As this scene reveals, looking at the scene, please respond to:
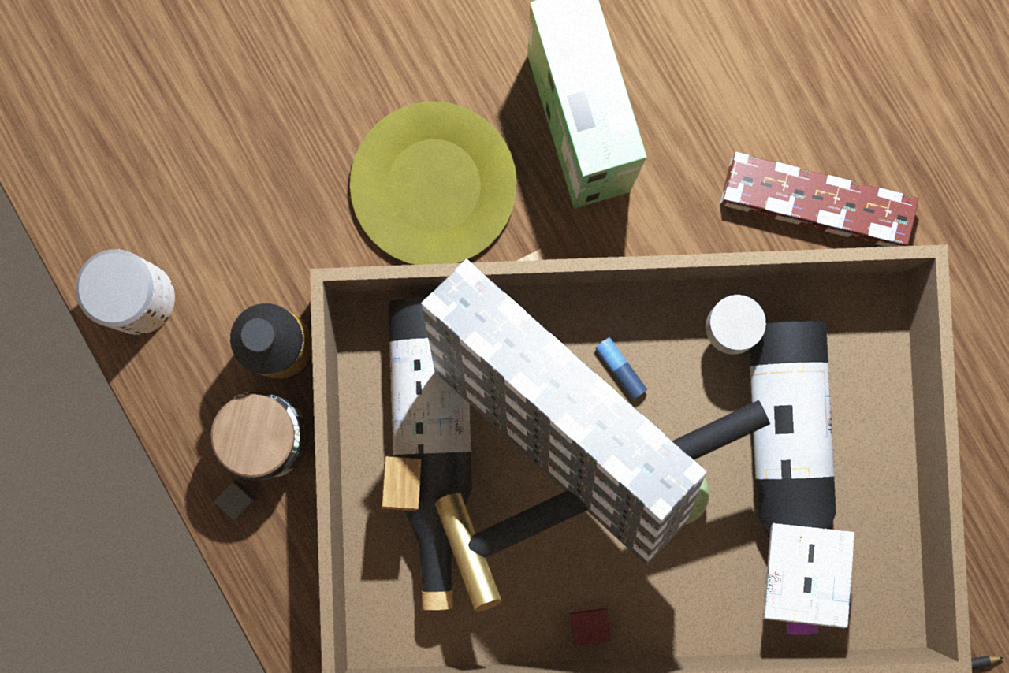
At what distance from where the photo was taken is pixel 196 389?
1679 millimetres

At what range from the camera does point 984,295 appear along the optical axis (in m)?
1.685

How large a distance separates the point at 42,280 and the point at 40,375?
0.140 meters

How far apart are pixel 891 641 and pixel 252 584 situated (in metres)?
0.639

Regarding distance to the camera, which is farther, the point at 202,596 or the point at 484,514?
the point at 202,596

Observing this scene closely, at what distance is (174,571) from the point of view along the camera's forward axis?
2.421 meters

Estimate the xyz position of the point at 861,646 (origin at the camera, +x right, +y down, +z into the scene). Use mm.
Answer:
(355, 308, 1658)

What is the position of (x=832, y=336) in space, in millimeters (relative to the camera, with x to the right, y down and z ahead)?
(331, 0, 1679)

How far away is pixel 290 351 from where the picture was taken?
1.559m

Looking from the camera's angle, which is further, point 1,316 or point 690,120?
point 1,316

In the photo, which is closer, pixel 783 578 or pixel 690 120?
pixel 783 578

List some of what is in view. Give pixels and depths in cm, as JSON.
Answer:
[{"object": "box", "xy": [560, 412], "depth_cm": 138.5}, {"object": "jar", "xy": [258, 436], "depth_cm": 157.9}]

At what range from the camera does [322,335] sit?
156.3 cm

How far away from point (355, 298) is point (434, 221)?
111 mm

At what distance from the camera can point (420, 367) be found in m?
1.602

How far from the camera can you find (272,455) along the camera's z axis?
1578mm

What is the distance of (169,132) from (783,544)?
73.9 cm

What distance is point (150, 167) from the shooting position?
1695mm
